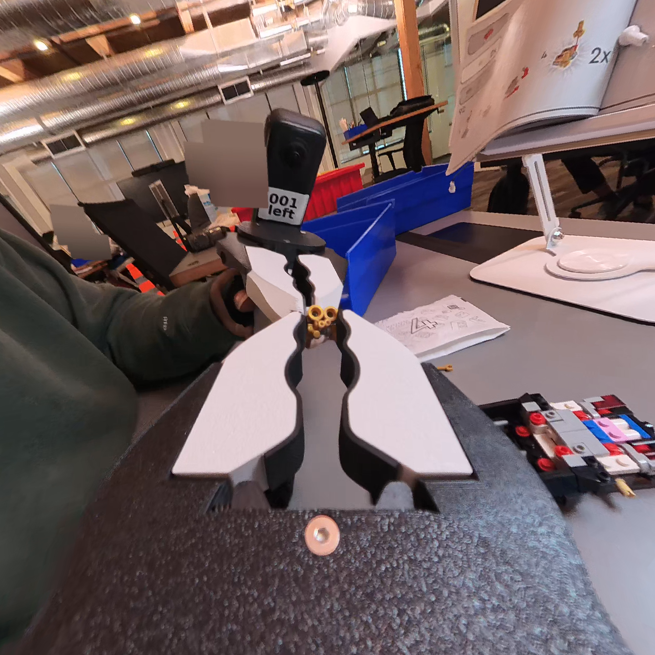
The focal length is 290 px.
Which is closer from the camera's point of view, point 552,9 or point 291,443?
point 291,443

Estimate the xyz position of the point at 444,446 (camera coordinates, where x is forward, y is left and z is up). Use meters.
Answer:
(0.069, -0.028, -0.028)

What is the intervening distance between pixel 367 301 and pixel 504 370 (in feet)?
0.694

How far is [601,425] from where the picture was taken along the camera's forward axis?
6.78 inches

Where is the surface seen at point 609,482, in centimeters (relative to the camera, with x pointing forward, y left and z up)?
(14.4, -13.9, -7.7)

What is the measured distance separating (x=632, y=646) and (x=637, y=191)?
2.646 meters

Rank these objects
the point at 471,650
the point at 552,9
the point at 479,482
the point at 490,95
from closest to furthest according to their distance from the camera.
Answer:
the point at 471,650
the point at 479,482
the point at 552,9
the point at 490,95

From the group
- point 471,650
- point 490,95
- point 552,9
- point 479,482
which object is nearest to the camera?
point 471,650

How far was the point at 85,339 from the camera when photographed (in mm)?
314

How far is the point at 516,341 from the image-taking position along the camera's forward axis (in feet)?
0.925

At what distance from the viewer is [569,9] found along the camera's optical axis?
23.3 centimetres

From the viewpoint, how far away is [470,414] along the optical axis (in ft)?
0.253

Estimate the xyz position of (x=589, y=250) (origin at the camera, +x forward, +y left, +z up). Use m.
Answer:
(0.366, -0.324, 0.095)

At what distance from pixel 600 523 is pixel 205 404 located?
0.672 ft

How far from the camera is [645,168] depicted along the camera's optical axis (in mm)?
1288

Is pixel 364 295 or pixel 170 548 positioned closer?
pixel 170 548

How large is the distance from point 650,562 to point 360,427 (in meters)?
0.173

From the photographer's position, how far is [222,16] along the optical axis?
436.6cm

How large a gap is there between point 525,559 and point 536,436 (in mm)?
167

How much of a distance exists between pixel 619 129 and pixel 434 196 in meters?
0.478

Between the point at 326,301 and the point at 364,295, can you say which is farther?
the point at 364,295

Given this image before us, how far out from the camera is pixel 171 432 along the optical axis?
71 mm

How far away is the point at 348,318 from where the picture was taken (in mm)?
120
